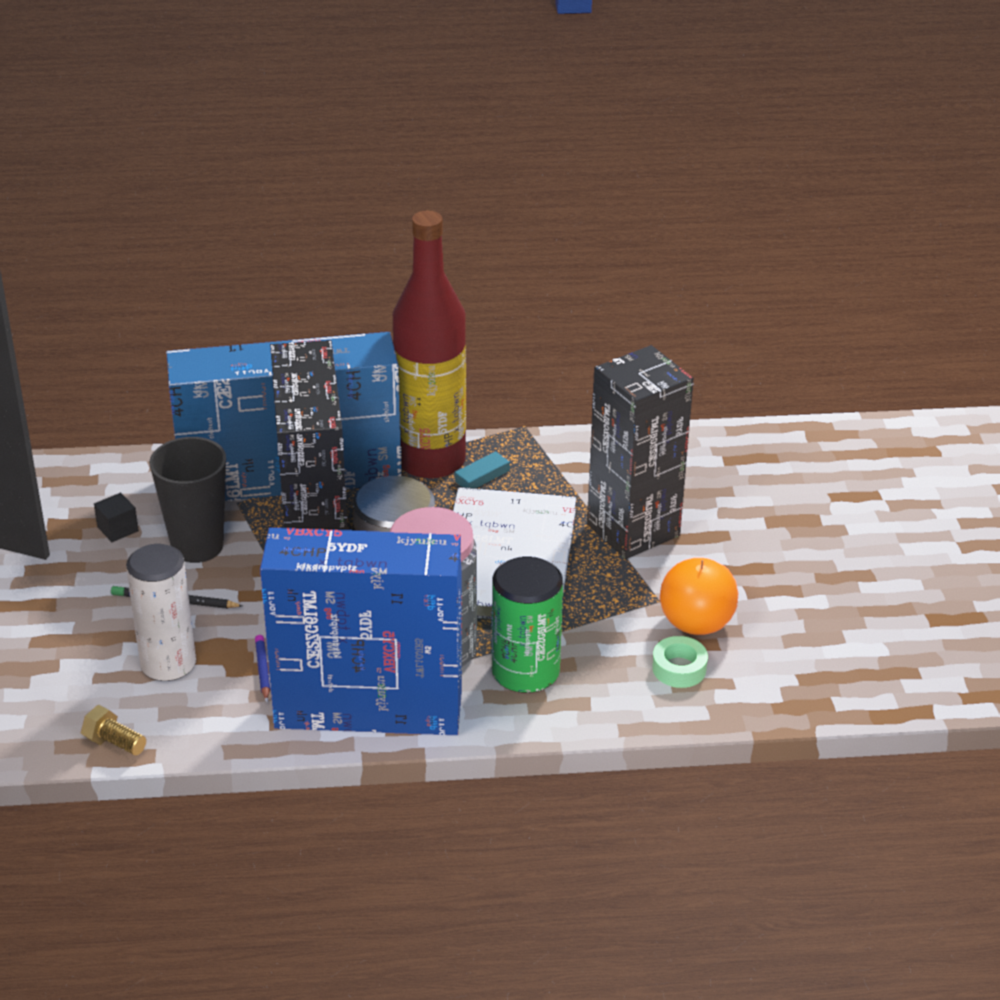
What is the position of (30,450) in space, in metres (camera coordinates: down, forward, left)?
(-0.045, 1.795, 0.424)

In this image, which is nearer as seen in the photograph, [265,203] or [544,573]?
[544,573]

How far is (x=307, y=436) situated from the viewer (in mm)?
1878

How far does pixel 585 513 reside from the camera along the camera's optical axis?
2103 millimetres

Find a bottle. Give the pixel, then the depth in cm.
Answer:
(430, 360), 205.1 cm

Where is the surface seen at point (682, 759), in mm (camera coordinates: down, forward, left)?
(242, 1849, -170)

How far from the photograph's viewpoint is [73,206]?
12.832 ft

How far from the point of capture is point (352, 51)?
175.25 inches

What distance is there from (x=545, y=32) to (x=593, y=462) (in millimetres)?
2709

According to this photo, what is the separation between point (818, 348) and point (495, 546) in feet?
5.414

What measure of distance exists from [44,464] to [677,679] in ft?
2.452

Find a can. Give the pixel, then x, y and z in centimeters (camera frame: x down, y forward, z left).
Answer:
(526, 624), at (11.5, 183.0, -2.4)

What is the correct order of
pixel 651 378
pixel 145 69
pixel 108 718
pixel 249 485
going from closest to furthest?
pixel 108 718, pixel 651 378, pixel 249 485, pixel 145 69

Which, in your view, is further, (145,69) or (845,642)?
(145,69)

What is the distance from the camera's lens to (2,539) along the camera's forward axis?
1.873 metres

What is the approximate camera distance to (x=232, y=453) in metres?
2.076

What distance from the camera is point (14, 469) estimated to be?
5.935 feet

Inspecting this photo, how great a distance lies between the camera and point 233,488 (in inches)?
82.85

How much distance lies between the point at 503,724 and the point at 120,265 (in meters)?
2.120
